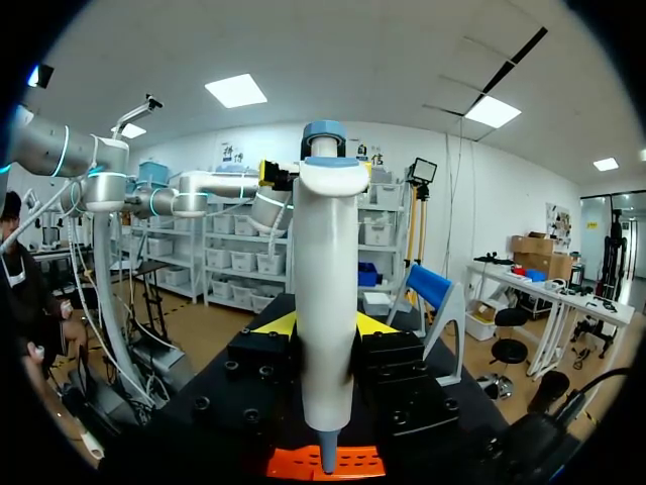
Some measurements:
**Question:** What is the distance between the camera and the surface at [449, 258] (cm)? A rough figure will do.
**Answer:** Around 262cm.

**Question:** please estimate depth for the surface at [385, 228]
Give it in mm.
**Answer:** Estimated at 2083mm.

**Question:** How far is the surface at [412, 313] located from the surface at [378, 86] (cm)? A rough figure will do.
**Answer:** Around 216cm.

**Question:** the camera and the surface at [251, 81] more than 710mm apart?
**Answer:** Yes.

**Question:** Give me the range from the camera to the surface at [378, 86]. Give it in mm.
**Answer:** Around 1809mm.

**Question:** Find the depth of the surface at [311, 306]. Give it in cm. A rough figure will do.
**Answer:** 8cm from the camera.

